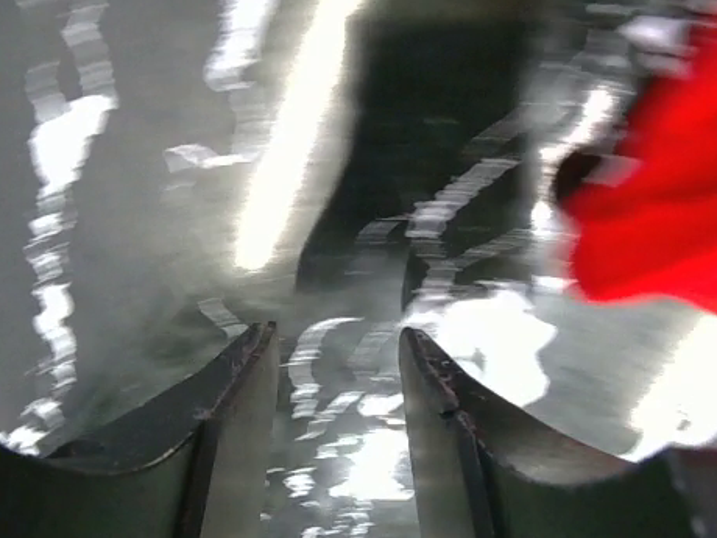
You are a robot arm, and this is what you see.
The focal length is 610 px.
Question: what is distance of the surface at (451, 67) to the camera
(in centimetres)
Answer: 13.0 centimetres

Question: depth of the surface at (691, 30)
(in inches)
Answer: 4.7 inches

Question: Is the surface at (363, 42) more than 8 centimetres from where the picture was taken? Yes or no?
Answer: Yes

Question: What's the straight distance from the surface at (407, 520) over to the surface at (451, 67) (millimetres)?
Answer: 142 millimetres

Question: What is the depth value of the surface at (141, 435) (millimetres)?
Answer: 79 millimetres

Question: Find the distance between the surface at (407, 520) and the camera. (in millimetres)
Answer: 198 millimetres

